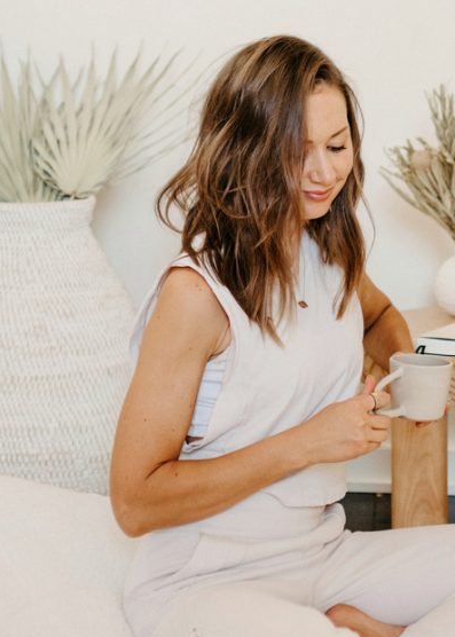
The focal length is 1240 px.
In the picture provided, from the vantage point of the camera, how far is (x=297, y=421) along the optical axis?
1.76m

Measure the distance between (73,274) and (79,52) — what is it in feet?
1.95

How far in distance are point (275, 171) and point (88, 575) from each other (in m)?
0.69

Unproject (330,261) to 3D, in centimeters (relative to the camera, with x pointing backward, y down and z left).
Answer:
(-182, -8, -15)

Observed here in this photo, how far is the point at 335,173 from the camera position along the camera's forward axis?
1663mm

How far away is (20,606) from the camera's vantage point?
181cm

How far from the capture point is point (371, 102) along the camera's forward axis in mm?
2794

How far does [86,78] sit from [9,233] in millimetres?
513

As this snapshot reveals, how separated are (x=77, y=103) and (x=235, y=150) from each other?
4.29ft

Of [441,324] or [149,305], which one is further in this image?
[441,324]

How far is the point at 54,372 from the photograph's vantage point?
248 cm

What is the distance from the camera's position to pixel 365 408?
5.27 ft

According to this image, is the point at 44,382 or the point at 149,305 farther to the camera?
the point at 44,382

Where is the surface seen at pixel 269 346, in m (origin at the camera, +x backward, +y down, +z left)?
(-1.71, 0.04, -0.06)

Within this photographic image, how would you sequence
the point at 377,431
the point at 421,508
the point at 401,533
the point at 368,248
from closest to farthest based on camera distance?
the point at 377,431 → the point at 401,533 → the point at 421,508 → the point at 368,248

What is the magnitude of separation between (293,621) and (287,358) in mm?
355

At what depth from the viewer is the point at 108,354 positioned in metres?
2.53

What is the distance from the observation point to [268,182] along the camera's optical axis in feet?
5.34

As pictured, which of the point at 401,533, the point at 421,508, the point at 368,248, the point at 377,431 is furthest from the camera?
the point at 368,248

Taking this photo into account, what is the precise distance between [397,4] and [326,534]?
4.56 feet

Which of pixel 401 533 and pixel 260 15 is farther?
pixel 260 15

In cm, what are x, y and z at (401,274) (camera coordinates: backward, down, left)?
(-287, -10, -41)

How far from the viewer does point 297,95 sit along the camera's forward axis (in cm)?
162
